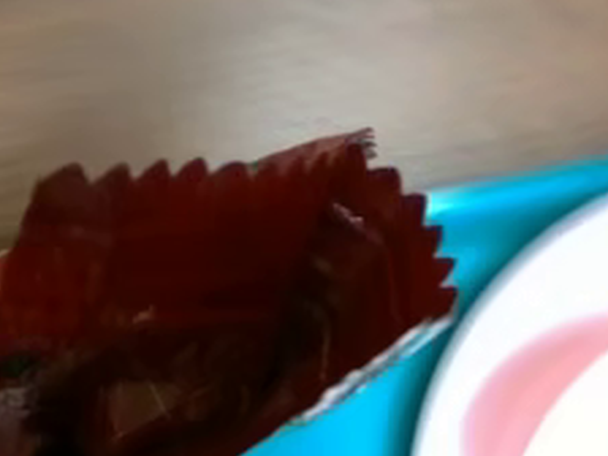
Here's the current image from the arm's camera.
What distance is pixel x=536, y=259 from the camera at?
approx. 25.4 cm
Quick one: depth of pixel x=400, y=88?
approx. 26.7 cm
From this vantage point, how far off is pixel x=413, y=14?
approx. 26.7 cm
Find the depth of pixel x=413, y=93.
approx. 26.8 cm
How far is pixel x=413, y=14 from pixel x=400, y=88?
approx. 2.2 cm
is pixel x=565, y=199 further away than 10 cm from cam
yes
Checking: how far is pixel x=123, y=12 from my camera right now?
approx. 25.6 cm
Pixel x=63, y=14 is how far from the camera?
approx. 25.3 cm
